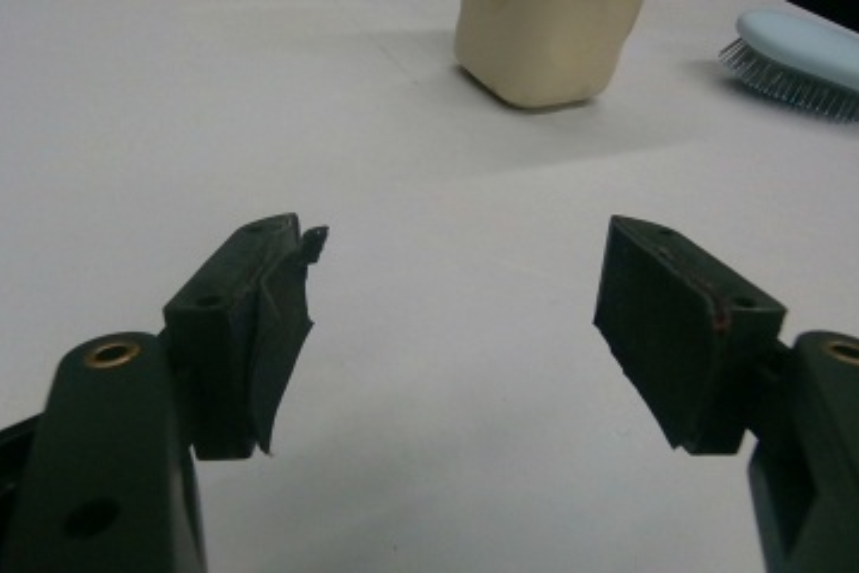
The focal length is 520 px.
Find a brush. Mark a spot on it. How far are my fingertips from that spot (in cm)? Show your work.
Where the fingertips would meet: at (450, 264), depth ≈ 10.8 cm
Brush: at (807, 65), depth ≈ 34.4 cm
Forward = object depth - fingertip depth = 34.4 - 10.8 = 23.6 cm
Right of the fingertips ≈ 25.0 cm
Down from the fingertips ≈ -14.4 cm
Distance = √(forward² + right² + down²) = √(23.6² + 25.0² + (-14.4)²) = 37.3 cm
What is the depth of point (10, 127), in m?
0.223
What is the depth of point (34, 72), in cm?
25.8
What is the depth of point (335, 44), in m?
0.336
